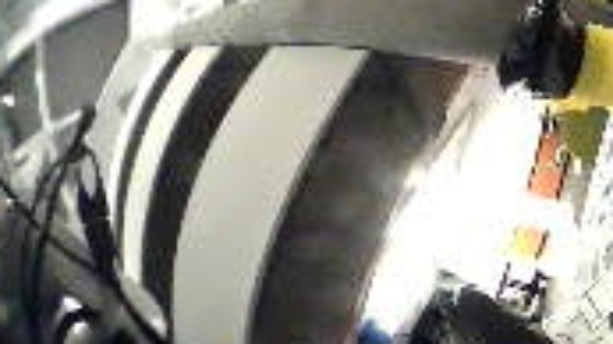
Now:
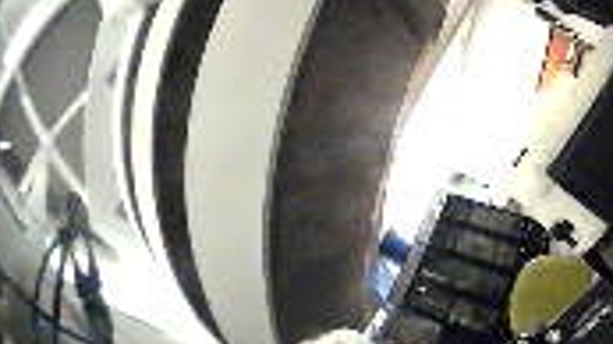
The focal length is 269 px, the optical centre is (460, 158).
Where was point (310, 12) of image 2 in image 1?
[335, 98]
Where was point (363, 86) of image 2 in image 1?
[368, 172]
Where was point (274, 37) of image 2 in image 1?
[300, 113]
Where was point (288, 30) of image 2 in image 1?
[314, 110]
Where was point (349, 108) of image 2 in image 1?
[353, 189]
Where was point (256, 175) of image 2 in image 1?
[259, 232]
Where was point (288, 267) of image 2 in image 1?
[268, 330]
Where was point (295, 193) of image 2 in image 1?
[291, 258]
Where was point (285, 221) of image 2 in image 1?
[275, 283]
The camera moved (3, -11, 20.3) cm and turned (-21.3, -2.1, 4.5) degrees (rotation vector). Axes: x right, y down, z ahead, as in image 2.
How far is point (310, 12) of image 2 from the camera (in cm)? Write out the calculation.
Match in image 1: (335, 98)
Lens distortion: too large to triangulate
Depth by eye ≈ 149.7 cm
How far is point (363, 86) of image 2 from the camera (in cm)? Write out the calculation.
Match in image 1: (368, 172)
Lens distortion: small
With the camera's turn undone = (368, 172) rotated by (21.3, 2.1, -4.5) degrees = (372, 77)
Parallax in x = 372 − 363 = 9 px, too small to triangulate
Depth by eye ≈ 224.1 cm
